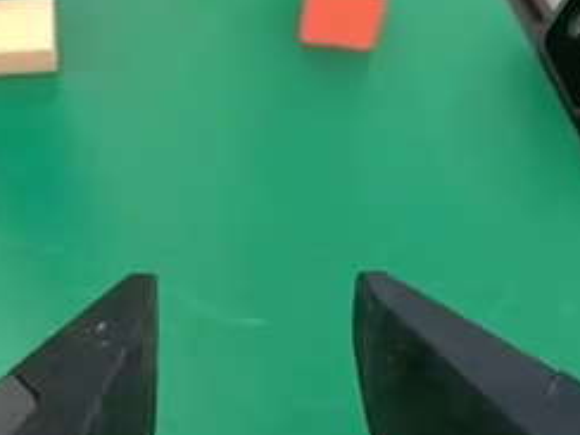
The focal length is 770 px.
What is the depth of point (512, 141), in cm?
28.5
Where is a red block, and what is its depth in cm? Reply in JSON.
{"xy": [345, 13], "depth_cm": 29.5}
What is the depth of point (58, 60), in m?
0.31
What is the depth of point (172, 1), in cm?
32.5
